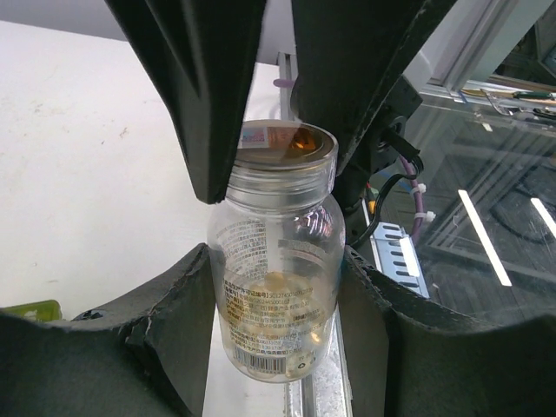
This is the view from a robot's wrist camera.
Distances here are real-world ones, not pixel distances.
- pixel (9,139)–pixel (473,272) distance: 45.8 centimetres
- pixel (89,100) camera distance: 38.0 centimetres
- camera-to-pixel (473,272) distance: 31.8 centimetres
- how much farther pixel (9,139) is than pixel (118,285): 7.3 centimetres
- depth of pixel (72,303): 23.3 centimetres
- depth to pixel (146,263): 26.2 centimetres
